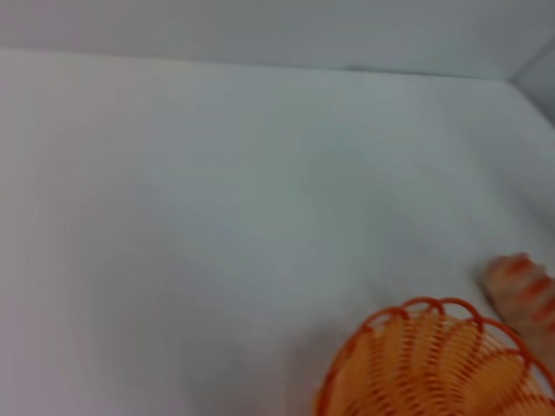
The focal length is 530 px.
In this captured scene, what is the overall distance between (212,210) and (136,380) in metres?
0.116

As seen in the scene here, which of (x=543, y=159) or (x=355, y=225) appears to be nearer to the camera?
(x=355, y=225)

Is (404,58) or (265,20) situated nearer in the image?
(265,20)

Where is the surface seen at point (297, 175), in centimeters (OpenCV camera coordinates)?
(1.8, -2.5, 38.1)

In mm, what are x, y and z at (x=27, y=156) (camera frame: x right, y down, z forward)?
(-127, -28, 278)

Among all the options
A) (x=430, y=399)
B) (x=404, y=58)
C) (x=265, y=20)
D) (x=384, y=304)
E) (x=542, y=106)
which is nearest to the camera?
(x=430, y=399)

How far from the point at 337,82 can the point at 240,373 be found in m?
0.320

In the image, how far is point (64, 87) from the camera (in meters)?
0.322

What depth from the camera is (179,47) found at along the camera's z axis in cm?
38.9

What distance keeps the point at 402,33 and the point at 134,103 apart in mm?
293

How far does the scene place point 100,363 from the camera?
23.0cm

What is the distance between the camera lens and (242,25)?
0.400 metres

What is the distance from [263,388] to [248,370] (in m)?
0.011

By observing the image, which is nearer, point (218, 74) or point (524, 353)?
point (524, 353)

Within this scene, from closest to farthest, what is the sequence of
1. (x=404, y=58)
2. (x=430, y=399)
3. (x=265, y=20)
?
1. (x=430, y=399)
2. (x=265, y=20)
3. (x=404, y=58)

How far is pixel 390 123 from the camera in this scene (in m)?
0.502

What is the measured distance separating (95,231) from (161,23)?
17.1cm

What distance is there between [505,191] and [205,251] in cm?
36.1

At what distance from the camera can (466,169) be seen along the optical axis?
52.0 centimetres

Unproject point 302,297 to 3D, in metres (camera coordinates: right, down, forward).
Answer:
(0.018, 0.051, 0.310)

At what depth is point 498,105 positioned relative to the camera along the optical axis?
0.676 metres

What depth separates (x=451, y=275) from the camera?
397 millimetres

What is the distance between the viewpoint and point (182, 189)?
1.039ft
